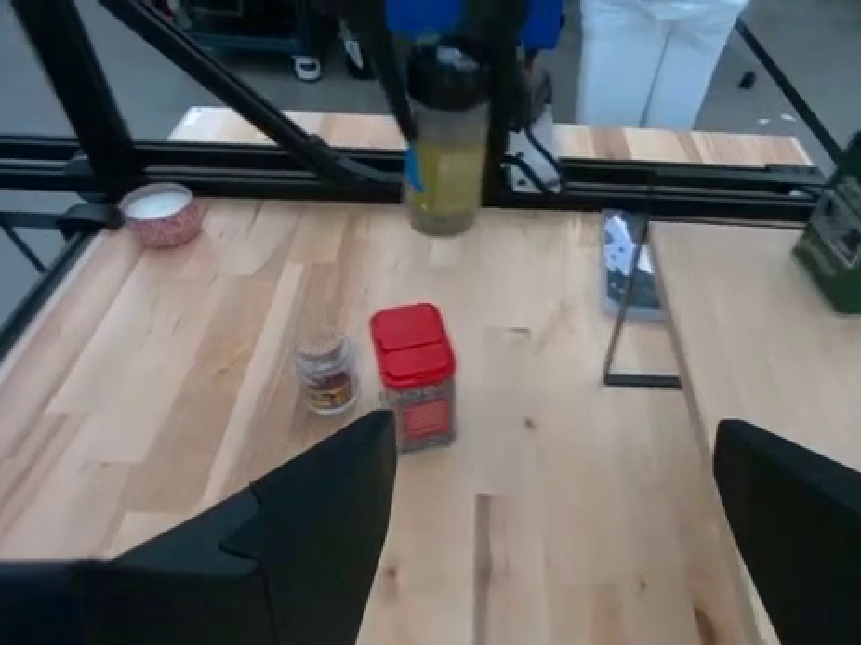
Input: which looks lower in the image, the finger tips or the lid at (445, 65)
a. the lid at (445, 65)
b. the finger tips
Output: b
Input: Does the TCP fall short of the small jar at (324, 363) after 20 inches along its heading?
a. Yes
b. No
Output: b
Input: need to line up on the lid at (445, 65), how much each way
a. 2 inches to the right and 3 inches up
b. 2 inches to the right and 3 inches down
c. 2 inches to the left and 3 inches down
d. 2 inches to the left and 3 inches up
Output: d
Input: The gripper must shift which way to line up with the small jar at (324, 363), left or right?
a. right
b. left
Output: b
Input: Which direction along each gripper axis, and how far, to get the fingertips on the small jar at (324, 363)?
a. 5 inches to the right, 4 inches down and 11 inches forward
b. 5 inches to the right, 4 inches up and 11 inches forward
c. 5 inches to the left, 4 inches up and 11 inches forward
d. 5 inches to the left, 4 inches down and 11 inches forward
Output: d
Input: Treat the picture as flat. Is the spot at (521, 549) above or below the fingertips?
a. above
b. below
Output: b
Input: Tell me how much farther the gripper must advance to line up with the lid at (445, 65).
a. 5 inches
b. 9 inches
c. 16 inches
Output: b
